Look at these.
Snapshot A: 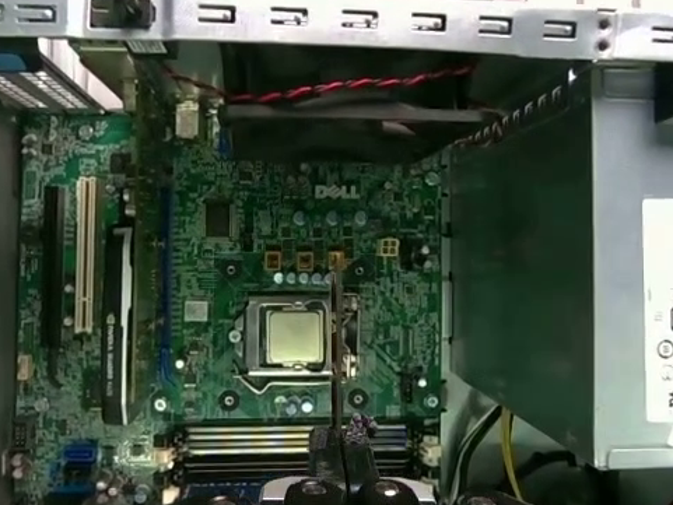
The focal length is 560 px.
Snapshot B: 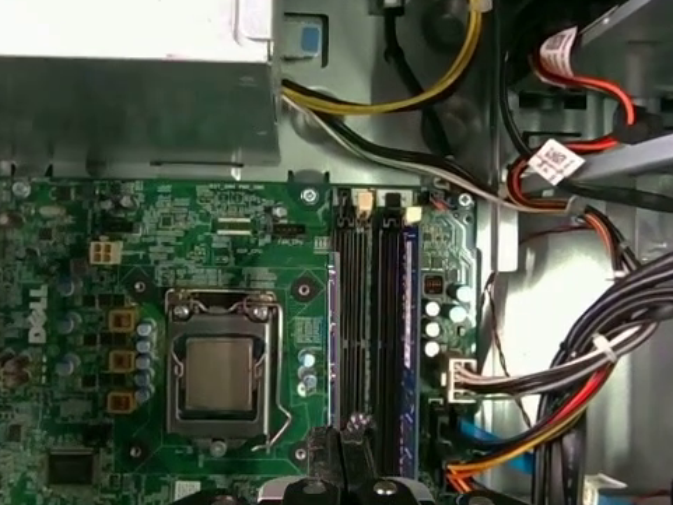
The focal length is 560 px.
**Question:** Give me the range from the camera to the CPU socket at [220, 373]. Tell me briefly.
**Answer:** About 0.25m.

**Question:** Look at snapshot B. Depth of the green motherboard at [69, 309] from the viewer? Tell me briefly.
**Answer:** Around 0.25m.

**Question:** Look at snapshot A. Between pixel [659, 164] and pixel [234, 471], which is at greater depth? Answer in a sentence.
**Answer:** It's pixel [234, 471].

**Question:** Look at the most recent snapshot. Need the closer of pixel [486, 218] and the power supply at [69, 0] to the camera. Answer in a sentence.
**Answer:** The closer one is the power supply at [69, 0].

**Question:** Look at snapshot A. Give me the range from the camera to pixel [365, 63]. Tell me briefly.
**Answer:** Somewhere near 0.18m.

